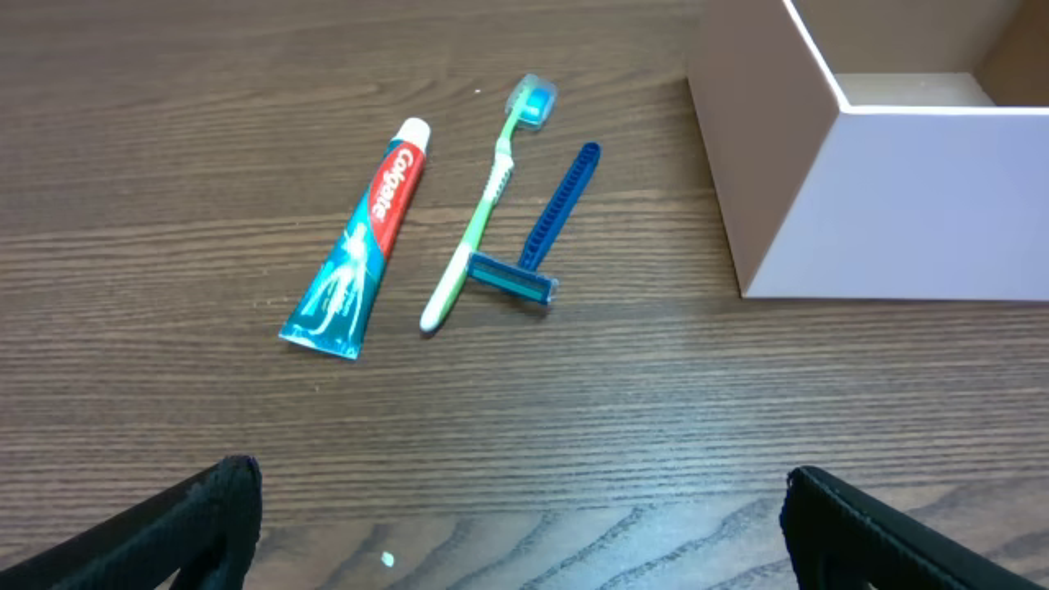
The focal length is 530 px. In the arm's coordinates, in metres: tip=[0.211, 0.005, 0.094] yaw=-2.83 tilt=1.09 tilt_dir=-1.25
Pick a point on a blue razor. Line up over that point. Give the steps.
Blue razor: pixel (508, 277)
Where the gripper would land: (529, 580)
Offset right in the picture ≈ -0.009 m
Offset up in the picture ≈ 0.121 m
Picture right, in the arm's axes = (cos(yaw), sin(yaw)) = (cos(-2.83), sin(-2.83)) = (-0.952, -0.307)
Picture up, in the arm's axes = (-sin(yaw), cos(yaw)) = (0.307, -0.952)
Move = offset right × picture right + offset up × picture up = -0.009 × (-0.952, -0.307) + 0.121 × (0.307, -0.952) = (0.046, -0.112) m
Goal = tip + move = (0.211, 0.005) + (0.046, -0.112) = (0.257, -0.107) m
Distance to move = √(0.046² + (-0.112)²) = 0.121 m
Already lined up (within 0.02 m)? 0.121 ≥ 0.02, so no
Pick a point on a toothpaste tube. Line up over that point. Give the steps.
Toothpaste tube: pixel (325, 325)
Where the gripper would land: (529, 580)
Offset right in the picture ≈ -0.089 m
Offset up in the picture ≈ 0.098 m
Picture right, in the arm's axes = (cos(yaw), sin(yaw)) = (cos(-2.83), sin(-2.83)) = (-0.952, -0.307)
Picture up, in the arm's axes = (-sin(yaw), cos(yaw)) = (0.307, -0.952)
Move = offset right × picture right + offset up × picture up = -0.089 × (-0.952, -0.307) + 0.098 × (0.307, -0.952) = (0.115, -0.066) m
Goal = tip + move = (0.211, 0.005) + (0.115, -0.066) = (0.326, -0.061) m
Distance to move = √(0.115² + (-0.066)²) = 0.133 m
Already lined up (within 0.02 m)? 0.133 ≥ 0.02, so no
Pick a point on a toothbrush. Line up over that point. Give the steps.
Toothbrush: pixel (530, 105)
Where the gripper would land: (529, 580)
Offset right in the picture ≈ 0.000 m
Offset up in the picture ≈ 0.258 m
Picture right, in the arm's axes = (cos(yaw), sin(yaw)) = (cos(-2.83), sin(-2.83)) = (-0.952, -0.307)
Picture up, in the arm's axes = (-sin(yaw), cos(yaw)) = (0.307, -0.952)
Move = offset right × picture right + offset up × picture up = 0.000 × (-0.952, -0.307) + 0.258 × (0.307, -0.952) = (0.079, -0.246) m
Goal = tip + move = (0.211, 0.005) + (0.079, -0.246) = (0.290, -0.241) m
Distance to move = √(0.079² + (-0.246)²) = 0.258 m
Already lined up (within 0.02 m)? 0.258 ≥ 0.02, so no
